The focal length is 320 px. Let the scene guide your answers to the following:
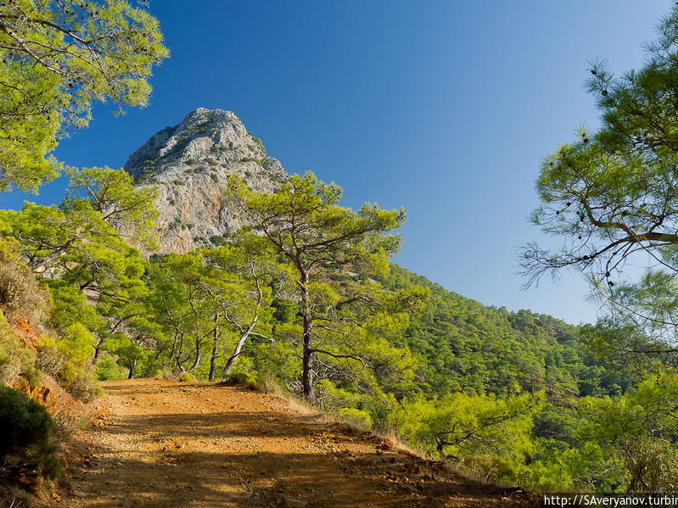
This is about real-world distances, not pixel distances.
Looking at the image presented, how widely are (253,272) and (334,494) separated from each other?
8.19 m

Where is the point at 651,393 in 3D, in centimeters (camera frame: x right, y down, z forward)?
(1032, 464, 1086)

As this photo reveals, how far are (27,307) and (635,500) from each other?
930 cm

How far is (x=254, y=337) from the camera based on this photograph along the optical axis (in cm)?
2036

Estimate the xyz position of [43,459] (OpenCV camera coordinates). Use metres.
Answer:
(-2.82, 1.96, 2.90)

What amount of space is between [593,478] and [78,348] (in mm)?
12361

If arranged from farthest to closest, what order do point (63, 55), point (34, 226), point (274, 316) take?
point (274, 316) → point (34, 226) → point (63, 55)

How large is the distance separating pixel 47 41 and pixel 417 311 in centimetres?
959

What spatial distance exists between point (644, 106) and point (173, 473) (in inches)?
290

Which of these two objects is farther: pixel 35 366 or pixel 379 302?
pixel 379 302

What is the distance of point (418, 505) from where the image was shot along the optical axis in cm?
312

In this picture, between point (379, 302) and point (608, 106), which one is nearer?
point (608, 106)

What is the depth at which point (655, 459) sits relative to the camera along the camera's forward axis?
3.16 meters

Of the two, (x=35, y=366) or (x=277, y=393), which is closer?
(x=35, y=366)

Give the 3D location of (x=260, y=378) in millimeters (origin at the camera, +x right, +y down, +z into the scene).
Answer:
(-2298, 3647, 9136)

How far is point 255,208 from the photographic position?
912cm

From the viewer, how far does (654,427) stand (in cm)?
915

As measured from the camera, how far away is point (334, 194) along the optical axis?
9463 millimetres

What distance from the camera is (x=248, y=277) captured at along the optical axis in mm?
13375

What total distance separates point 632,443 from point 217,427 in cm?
582

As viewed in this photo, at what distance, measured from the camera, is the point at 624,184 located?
4583mm

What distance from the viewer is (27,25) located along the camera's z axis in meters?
4.29

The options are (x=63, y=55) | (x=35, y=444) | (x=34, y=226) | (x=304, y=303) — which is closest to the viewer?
(x=35, y=444)
